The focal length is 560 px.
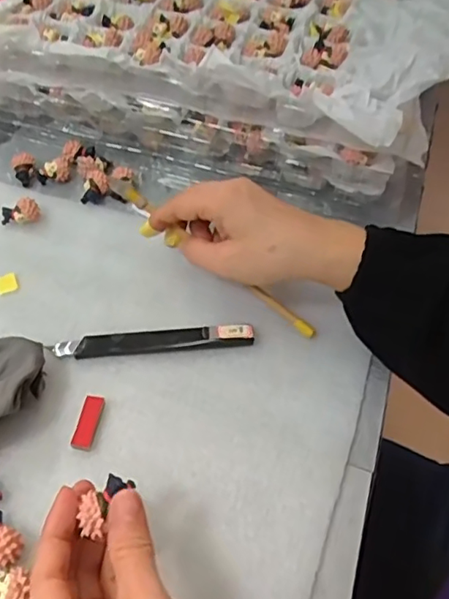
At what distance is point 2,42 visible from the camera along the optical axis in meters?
0.479

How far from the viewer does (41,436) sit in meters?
0.349

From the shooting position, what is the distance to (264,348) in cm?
39.2

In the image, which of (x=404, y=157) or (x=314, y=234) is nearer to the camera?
(x=314, y=234)

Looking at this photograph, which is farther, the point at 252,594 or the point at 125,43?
the point at 125,43

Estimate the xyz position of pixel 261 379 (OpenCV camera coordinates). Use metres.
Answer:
(0.024, 0.053, 0.381)

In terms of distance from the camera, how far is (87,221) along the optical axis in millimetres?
463

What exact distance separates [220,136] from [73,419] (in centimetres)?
26.1

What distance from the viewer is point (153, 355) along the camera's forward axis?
0.384 meters

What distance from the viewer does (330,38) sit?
1.602 feet

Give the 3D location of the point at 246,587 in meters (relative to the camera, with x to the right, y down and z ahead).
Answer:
(0.011, 0.149, 0.304)

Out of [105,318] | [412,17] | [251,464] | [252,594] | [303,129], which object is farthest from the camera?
[412,17]

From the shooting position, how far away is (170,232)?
1.347ft

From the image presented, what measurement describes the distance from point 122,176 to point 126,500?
29.6 centimetres

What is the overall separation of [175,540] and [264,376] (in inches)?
4.65

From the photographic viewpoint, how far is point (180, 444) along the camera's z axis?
13.82 inches

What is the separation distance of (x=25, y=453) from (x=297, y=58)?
1.231 ft

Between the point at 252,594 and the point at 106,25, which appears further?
the point at 106,25

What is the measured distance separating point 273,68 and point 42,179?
223 millimetres

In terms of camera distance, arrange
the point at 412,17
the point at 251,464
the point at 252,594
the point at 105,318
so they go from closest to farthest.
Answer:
1. the point at 252,594
2. the point at 251,464
3. the point at 105,318
4. the point at 412,17

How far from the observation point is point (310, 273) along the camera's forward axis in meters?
0.355

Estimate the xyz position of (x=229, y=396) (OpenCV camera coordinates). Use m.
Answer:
(0.003, 0.063, 0.375)

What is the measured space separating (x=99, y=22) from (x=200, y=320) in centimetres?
30.2
